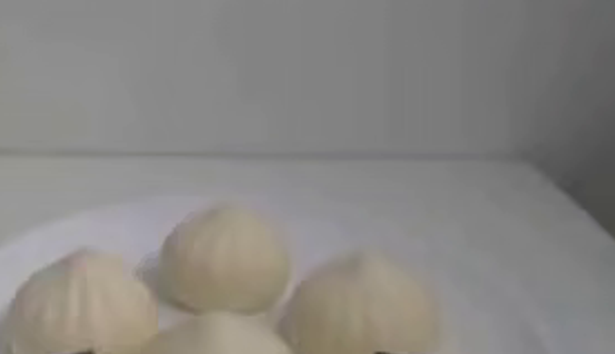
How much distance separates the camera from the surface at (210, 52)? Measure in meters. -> Somewhere near 0.651 meters.
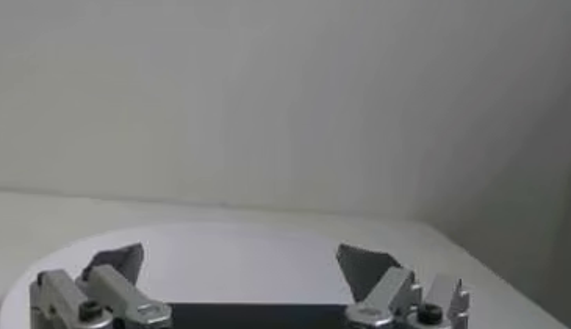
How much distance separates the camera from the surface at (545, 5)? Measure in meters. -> Somewhere near 0.731 meters.
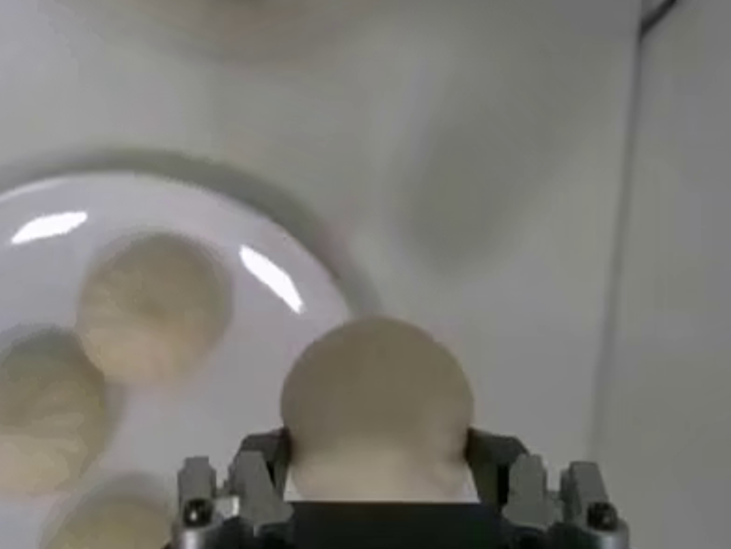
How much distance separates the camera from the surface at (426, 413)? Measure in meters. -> Somewhere near 0.224 meters.
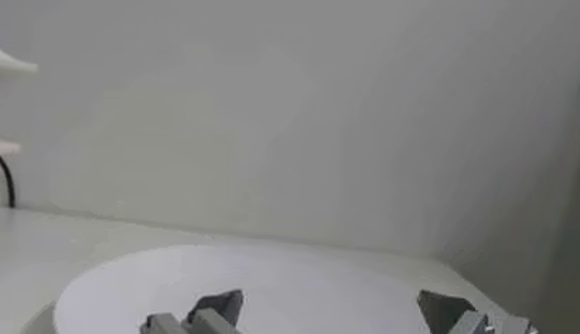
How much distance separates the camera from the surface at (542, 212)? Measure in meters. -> Somewhere near 0.765 meters.
